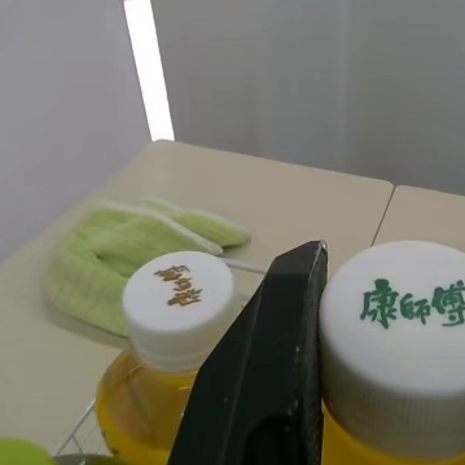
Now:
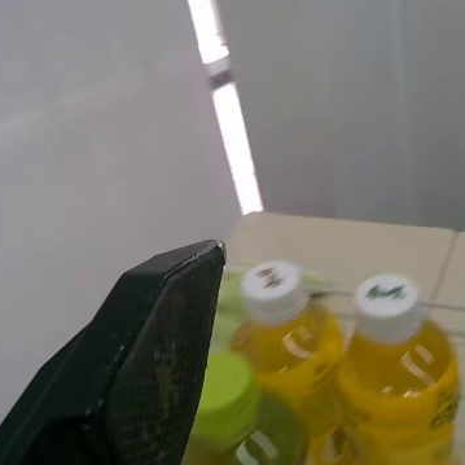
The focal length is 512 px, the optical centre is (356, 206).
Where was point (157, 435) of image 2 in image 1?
on the gripper
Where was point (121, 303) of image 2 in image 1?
on the gripper
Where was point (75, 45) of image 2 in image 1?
out of view
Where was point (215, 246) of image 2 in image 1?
on the gripper
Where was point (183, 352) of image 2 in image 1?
on the gripper
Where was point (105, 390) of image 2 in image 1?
on the gripper
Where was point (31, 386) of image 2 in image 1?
on the gripper
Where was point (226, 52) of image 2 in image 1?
out of view
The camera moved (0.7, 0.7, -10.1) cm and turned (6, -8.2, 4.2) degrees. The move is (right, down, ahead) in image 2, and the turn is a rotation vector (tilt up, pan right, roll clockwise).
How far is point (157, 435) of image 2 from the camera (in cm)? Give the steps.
Match in image 1: it moves with the camera, so can't triangulate
Depth ≈ 6.7 cm
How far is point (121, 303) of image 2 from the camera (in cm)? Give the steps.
Match in image 1: it moves with the camera, so can't triangulate
Depth ≈ 7.0 cm
